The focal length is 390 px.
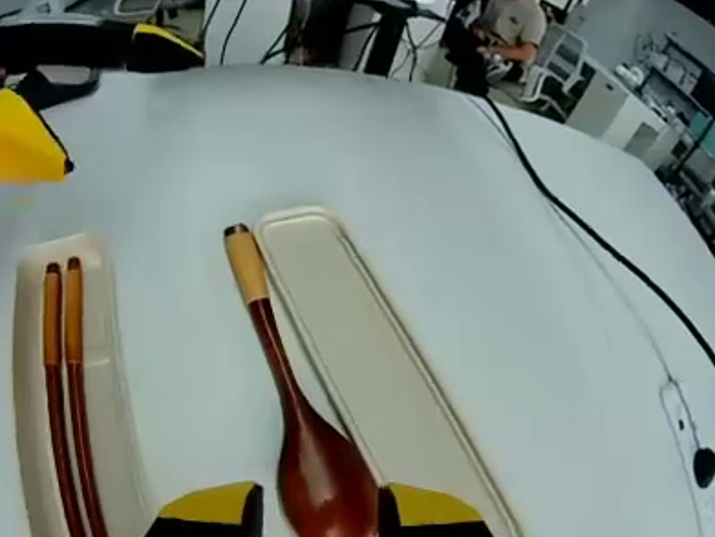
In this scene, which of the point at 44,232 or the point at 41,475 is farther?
the point at 44,232

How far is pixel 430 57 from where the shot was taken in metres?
1.728

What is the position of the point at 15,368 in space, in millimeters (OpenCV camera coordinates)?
(-147, 38, 113)

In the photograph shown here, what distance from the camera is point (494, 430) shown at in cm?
18.6

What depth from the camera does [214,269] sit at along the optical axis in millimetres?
200

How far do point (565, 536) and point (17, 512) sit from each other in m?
0.275

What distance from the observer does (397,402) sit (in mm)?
180

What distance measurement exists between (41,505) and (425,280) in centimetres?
24.0

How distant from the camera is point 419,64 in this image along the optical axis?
5.637ft

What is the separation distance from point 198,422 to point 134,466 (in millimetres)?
35

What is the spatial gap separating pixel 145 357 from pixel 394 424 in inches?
4.83

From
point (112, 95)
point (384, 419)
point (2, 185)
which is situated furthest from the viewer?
point (112, 95)

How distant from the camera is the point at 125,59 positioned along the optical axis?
0.537 feet

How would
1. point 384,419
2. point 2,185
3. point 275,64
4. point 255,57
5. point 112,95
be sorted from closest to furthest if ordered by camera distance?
point 384,419 < point 2,185 < point 112,95 < point 275,64 < point 255,57

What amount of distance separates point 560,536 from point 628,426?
0.112 meters

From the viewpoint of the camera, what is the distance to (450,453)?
0.556 ft

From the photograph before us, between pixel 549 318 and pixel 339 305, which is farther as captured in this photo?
pixel 549 318

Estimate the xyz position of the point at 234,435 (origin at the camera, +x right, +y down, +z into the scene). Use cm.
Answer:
(-5.2, 7.1, 14.8)

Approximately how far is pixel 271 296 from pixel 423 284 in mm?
94

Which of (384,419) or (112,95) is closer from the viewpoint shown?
(384,419)

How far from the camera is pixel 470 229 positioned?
0.955 feet

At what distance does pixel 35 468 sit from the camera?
0.102 m

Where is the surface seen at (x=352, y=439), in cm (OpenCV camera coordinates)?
(-0.2, 7.7, 16.2)
